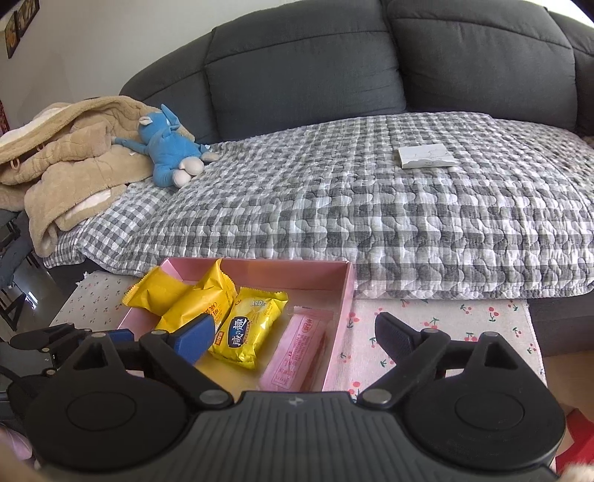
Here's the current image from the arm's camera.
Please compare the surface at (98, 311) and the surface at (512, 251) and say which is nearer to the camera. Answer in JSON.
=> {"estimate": "surface at (512, 251)"}
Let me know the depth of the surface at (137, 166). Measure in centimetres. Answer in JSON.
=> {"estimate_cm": 71.7}
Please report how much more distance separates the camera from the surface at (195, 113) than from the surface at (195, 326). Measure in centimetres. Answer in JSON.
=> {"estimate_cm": 67.3}
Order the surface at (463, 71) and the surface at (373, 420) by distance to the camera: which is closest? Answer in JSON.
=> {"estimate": "surface at (373, 420)"}
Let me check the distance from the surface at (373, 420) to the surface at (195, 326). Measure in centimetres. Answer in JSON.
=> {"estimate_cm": 8.3}
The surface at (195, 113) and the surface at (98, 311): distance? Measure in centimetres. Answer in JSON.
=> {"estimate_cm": 68.1}
